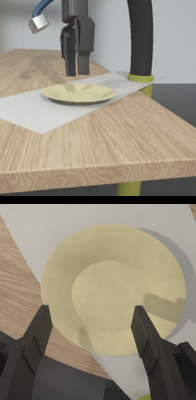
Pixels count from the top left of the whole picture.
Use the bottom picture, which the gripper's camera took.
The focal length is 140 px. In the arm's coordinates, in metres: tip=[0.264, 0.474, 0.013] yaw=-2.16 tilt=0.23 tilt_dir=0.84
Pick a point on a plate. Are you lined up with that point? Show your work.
Plate: pixel (111, 287)
Spot straight below the gripper: (101, 291)
Gap right in the picture ≈ 0.011 m
Gap up in the picture ≈ 0.006 m
Picture right, in the arm's axes = (cos(yaw), sin(yaw)) = (cos(-2.16), sin(-2.16)) = (-0.556, -0.831)
Picture up, in the arm's axes = (-sin(yaw), cos(yaw)) = (0.831, -0.556)
Move = gap right * picture right + gap up * picture up = 0.011 * (-0.556, -0.831) + 0.006 * (0.831, -0.556) = (-0.001, -0.012) m
Target = tip + move = (0.264, 0.474) + (-0.001, -0.012) = (0.263, 0.462) m
Length of the move = sqrt((-0.001)^2 + (-0.012)^2) = 0.012 m
Lined up (within 0.02 m)? 0.012 < 0.02, so yes
